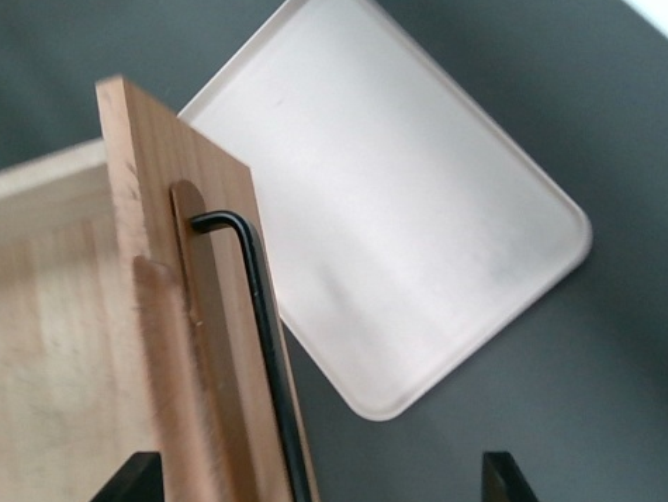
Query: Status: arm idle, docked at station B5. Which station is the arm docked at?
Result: The arm is docked at station B5.
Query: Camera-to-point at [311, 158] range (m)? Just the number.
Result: 0.558
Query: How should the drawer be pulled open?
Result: Grip the bar and pull gently.
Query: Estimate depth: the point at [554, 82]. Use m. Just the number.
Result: 0.499
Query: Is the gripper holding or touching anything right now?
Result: No, the gripper's fingers look open and empty.
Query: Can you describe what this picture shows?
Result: An open wooden drawer with a black bar handle sits beside a pale tray with rounded corners on a dark grey surface, with two black gripper tips at the bottom edge.
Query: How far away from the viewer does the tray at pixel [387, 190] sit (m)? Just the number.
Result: 0.531
